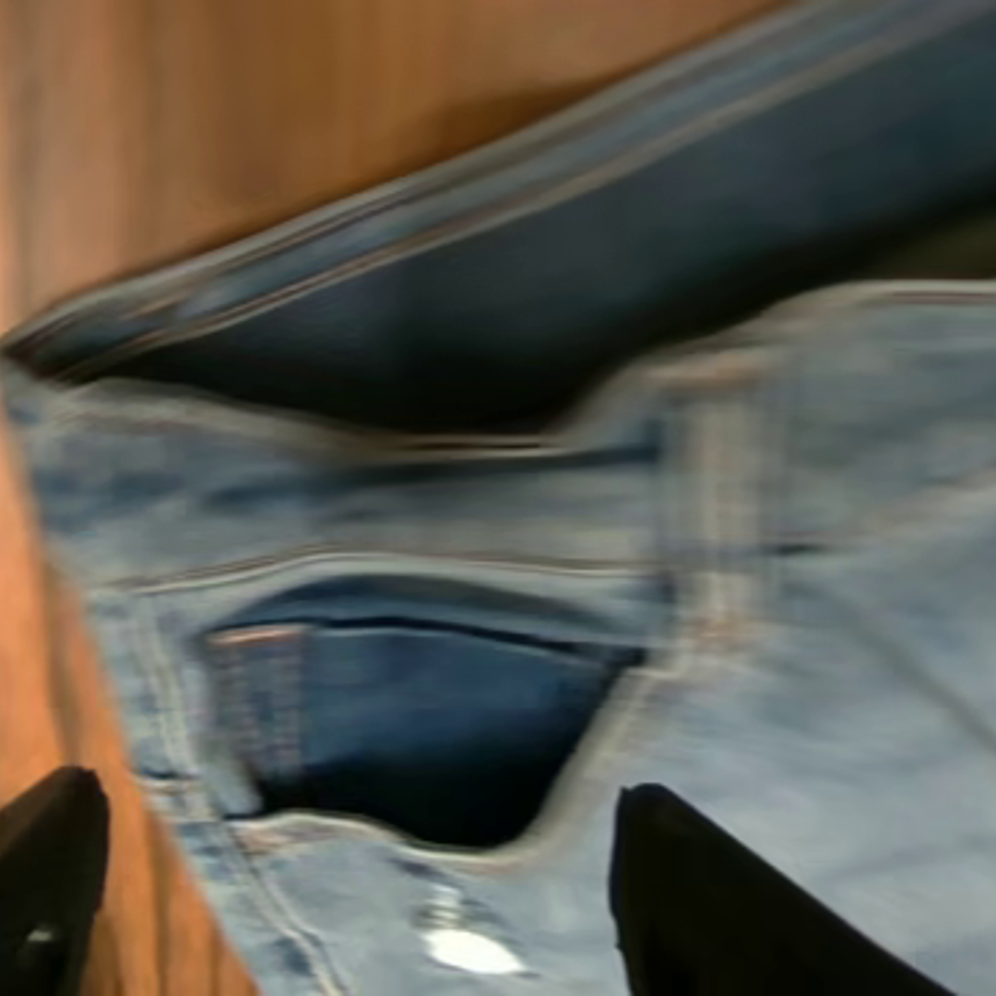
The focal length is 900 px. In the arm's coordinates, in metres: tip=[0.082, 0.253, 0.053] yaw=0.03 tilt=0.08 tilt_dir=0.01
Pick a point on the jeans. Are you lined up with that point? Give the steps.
Jeans: pixel (568, 499)
Spot straight below the gripper: (335, 567)
Gap right in the image ≈ 0.034 m
Gap up in the image ≈ 0.013 m
Image right, in the arm's axes = (cos(yaw), sin(yaw)) = (cos(0.03), sin(0.03)) = (1.000, 0.030)
Image up, in the arm's axes = (-sin(yaw), cos(yaw)) = (-0.030, 1.000)
Move = gap right × image right + gap up × image up = 0.034 × (1.000, 0.030) + 0.013 × (-0.030, 1.000) = (0.034, 0.014) m
Target = tip + move = (0.082, 0.253) + (0.034, 0.014) = (0.116, 0.267) m
Distance to move = √(0.034² + 0.014²) = 0.037 m
Lined up (within 0.02 m)? 0.037 ≥ 0.02, so no
